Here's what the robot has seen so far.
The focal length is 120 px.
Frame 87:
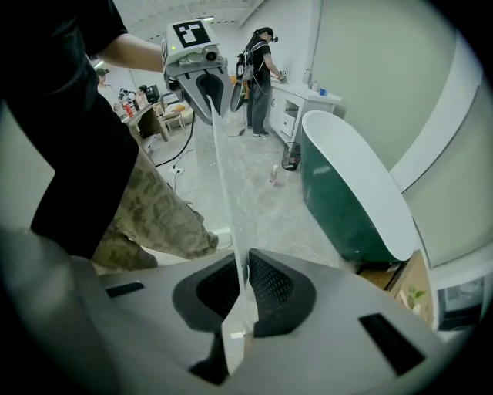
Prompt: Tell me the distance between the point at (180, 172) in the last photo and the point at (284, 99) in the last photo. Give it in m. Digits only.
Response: 1.50

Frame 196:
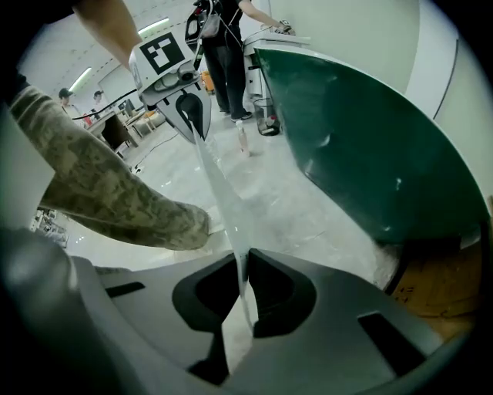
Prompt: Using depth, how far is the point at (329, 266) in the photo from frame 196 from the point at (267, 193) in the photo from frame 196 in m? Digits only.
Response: 0.46

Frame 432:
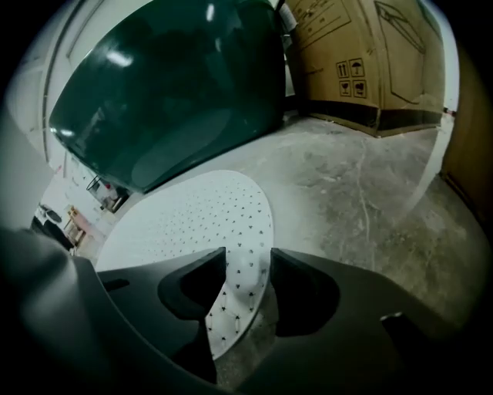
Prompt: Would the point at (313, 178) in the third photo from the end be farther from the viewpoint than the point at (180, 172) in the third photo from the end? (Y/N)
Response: N

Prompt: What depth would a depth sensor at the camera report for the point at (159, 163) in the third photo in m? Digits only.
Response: 0.36

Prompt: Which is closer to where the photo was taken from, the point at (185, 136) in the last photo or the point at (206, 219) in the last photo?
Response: point at (206, 219) in the last photo

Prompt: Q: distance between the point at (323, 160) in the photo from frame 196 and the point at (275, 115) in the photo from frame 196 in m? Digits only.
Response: 0.62

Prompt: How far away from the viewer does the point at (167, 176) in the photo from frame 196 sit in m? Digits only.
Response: 0.84

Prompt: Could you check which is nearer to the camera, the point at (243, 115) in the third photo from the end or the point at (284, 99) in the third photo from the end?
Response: point at (284, 99) in the third photo from the end

